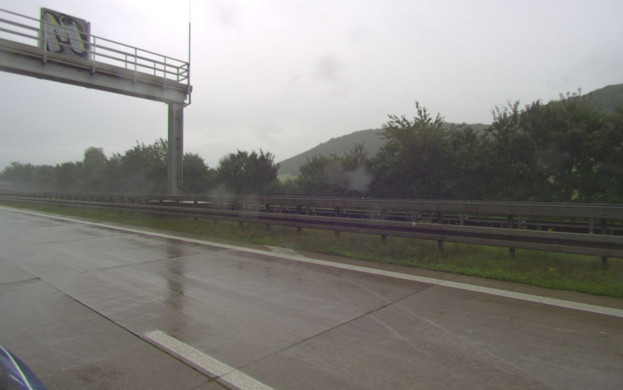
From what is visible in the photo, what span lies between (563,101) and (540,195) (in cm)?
668

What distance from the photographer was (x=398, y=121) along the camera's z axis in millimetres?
34057

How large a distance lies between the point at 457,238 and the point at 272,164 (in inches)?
1657

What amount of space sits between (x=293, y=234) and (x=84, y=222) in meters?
11.3

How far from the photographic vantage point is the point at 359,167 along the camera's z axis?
3837cm

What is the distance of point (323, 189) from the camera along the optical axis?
135 ft

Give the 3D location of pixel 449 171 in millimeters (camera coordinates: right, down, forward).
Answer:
(11698, -1956, 31955)

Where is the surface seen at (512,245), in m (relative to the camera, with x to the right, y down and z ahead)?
(3.36, 0.82, 6.35)

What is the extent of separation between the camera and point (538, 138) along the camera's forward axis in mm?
27592

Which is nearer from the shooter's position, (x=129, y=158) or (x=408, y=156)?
(x=408, y=156)

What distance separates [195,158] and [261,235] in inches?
2160

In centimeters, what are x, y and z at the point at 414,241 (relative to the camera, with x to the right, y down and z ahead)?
(215, 94, 799)

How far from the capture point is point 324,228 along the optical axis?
358 inches

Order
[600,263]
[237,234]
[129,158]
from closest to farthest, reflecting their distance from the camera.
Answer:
[600,263]
[237,234]
[129,158]

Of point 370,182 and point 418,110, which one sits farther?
point 370,182

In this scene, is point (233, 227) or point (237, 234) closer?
point (237, 234)

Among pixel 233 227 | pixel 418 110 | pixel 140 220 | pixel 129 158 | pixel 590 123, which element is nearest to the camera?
pixel 233 227

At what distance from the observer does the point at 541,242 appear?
6.06 meters

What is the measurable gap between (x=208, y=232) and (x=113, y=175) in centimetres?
7694

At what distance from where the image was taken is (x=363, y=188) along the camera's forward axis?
38.1 m

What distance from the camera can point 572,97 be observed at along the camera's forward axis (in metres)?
25.9

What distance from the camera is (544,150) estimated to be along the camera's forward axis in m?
27.7

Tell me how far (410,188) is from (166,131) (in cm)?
2301
